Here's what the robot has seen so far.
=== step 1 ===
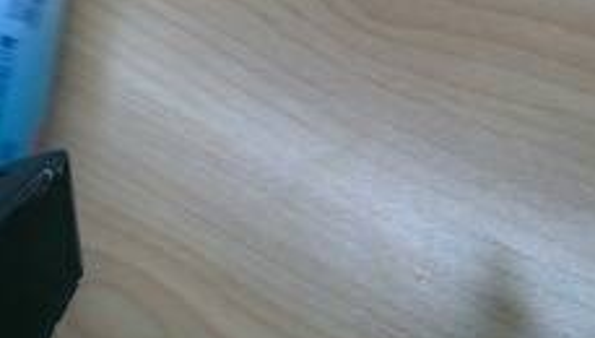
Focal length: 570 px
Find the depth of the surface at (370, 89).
14.1 cm
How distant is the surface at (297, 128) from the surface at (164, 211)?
3.7 cm
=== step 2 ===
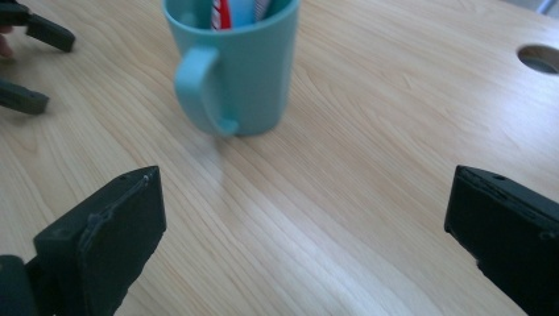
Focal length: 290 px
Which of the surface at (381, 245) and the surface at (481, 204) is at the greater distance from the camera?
the surface at (381, 245)
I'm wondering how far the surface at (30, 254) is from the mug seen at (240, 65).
19.0 cm
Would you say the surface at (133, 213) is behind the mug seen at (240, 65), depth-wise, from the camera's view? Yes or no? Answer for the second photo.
no
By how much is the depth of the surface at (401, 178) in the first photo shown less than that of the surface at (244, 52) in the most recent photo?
3.3 cm
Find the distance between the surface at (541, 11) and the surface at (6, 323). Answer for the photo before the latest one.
14.0 cm
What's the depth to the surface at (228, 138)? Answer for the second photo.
24.3 cm
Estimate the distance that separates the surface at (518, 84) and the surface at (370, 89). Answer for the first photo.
3.7 cm
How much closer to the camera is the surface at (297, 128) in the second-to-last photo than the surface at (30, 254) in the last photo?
5.4 cm
